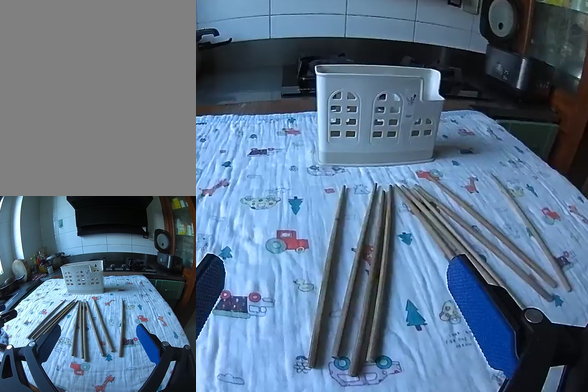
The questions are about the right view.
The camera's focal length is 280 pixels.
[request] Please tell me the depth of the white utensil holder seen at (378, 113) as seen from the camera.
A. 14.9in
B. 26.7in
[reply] A
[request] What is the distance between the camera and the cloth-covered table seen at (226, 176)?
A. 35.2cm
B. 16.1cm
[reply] A
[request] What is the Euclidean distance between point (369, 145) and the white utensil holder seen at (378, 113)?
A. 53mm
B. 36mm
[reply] A
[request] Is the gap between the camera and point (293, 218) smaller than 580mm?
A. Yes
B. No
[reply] A
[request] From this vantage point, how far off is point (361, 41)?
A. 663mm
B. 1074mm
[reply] B
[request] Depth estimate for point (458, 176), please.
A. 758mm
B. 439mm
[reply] B
